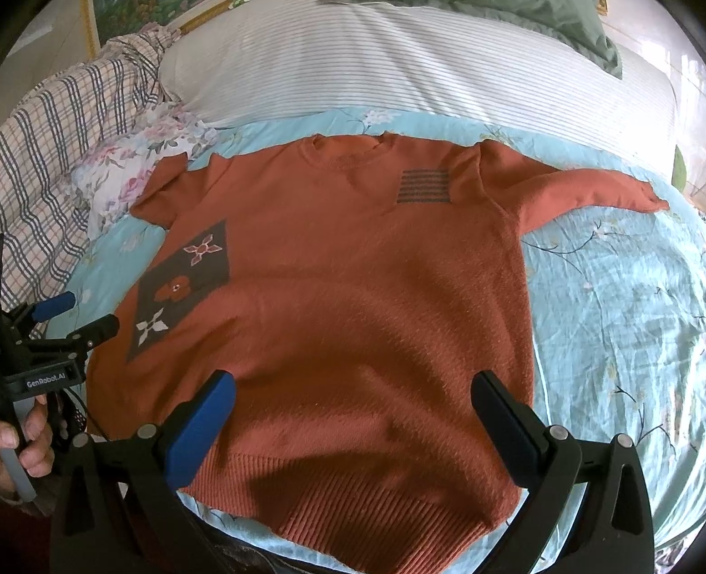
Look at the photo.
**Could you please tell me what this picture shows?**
A rust-orange knit sweater is spread out on a bed with a light blue floral sheet, with dark gripper jaws visible in the foreground.

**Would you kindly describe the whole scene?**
A rust-orange sweater with a dark patterned panel and a small striped patch lies on a light blue floral bedsheet. Behind it are a long striped cushion or bolster and some green fabric, with plaid and floral fabrics on the left. Dark gripper jaws reach in from the bottom, and at the left edge a hand is holding another gripper device labelled GenRobot.AI.

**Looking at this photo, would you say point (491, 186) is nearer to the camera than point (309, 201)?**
Yes.

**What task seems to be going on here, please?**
Probably folding or arranging a garment.

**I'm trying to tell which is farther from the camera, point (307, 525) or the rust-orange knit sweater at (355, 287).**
rust-orange knit sweater at (355, 287)

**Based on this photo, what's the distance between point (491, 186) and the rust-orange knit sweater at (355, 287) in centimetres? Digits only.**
21.8

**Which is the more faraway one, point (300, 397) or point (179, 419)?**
point (300, 397)

